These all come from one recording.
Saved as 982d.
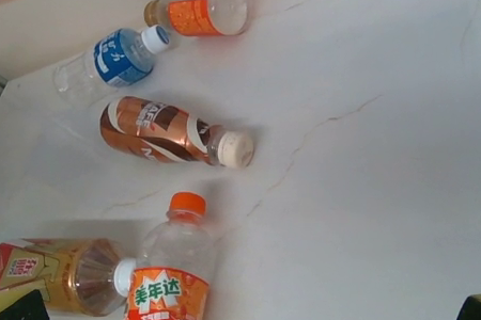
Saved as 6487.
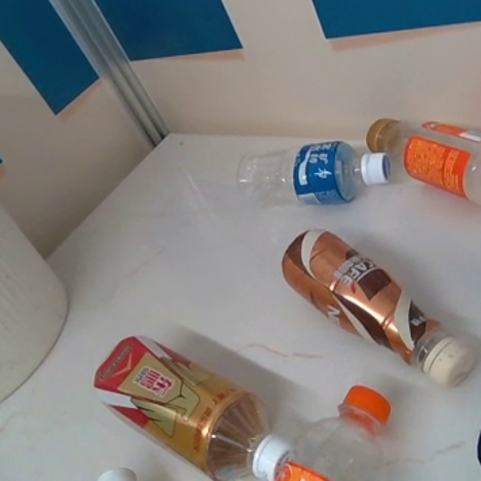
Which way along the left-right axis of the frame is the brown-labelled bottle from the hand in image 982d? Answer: left
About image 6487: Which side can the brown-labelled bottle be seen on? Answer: right
